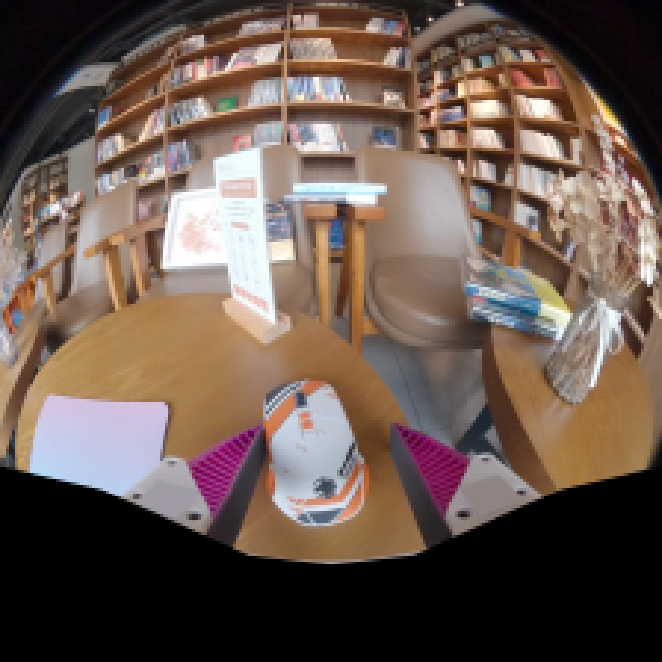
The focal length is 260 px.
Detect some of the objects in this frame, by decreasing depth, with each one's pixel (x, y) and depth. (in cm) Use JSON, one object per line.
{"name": "book", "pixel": [480, 196], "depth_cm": 199.1}
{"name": "book", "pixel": [243, 140], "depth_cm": 140.5}
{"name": "book", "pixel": [385, 137], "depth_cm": 137.1}
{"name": "brown leather chair", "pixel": [412, 261], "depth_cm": 78.4}
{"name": "framed picture", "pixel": [193, 237], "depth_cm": 72.8}
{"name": "brown leather chair", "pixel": [294, 282], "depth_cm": 64.2}
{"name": "book", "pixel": [512, 288], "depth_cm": 33.2}
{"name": "book", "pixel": [477, 308], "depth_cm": 32.7}
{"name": "wooden sign holder", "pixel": [237, 311], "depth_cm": 32.2}
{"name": "white menu sign", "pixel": [240, 211], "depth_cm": 24.2}

